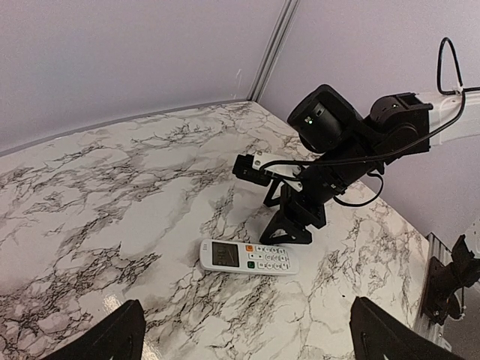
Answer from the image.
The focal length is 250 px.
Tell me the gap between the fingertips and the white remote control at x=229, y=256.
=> roughly 23.9 centimeters
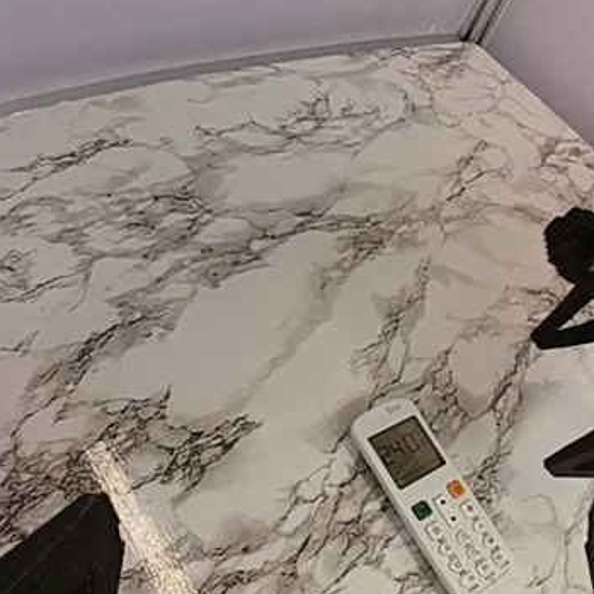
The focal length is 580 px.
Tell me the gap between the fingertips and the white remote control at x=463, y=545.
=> roughly 24.5 centimeters
